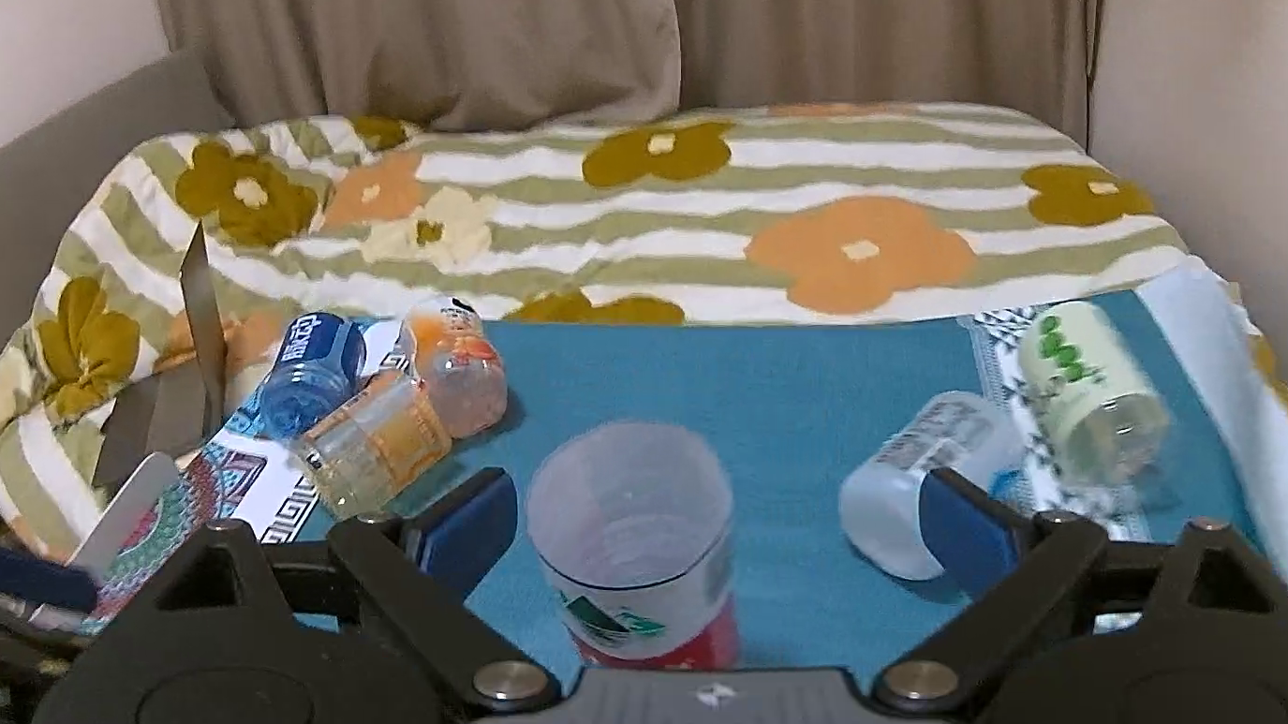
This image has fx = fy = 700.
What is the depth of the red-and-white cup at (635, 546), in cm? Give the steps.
Actual size ≈ 5.3 cm
Edge pixels: (536, 552), (729, 542)
Size in the image = √((729 − 536)² + (552 − 542)²) = 193 px
Depth = focal length × actual size ÷ size in the image = 700 × 5.3 ÷ 193 = 19.2 cm
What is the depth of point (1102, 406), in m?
0.294
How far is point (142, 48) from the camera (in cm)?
124.6
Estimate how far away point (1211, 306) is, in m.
0.382
